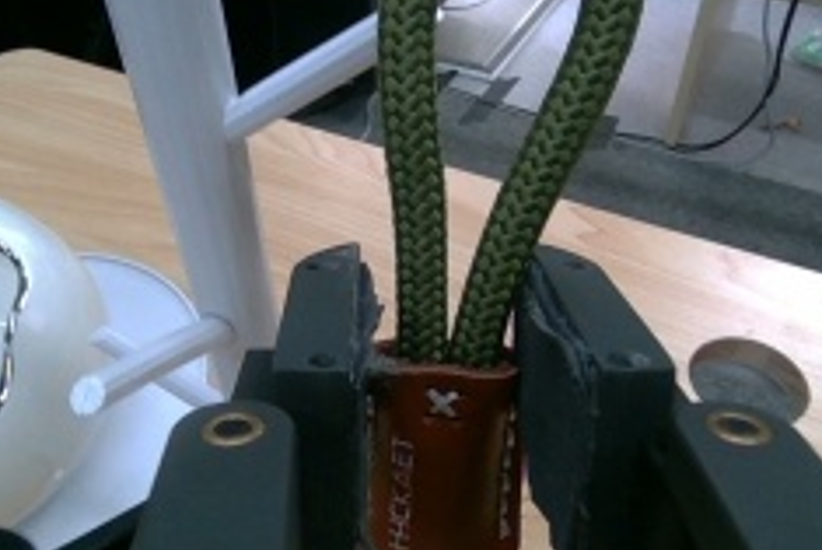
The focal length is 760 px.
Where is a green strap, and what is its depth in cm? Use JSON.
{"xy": [421, 257], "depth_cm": 8.8}
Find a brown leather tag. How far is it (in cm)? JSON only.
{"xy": [445, 443], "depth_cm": 8.9}
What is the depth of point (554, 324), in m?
0.09
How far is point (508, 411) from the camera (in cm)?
9.1
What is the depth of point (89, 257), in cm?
38.3
